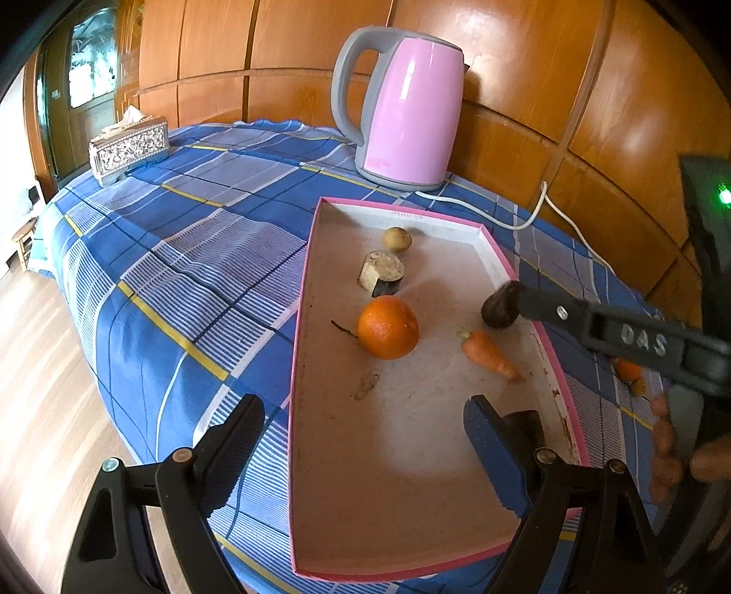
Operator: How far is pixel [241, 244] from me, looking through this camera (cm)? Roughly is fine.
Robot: approx. 24 centimetres
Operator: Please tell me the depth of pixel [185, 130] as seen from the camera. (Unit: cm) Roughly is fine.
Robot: approx. 53 centimetres
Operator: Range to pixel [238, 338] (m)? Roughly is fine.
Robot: approx. 0.18 metres
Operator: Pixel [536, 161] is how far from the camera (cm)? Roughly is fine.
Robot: approx. 40 centimetres
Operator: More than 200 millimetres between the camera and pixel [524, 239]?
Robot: yes
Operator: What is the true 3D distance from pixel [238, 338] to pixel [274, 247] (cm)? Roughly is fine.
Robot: approx. 11 centimetres
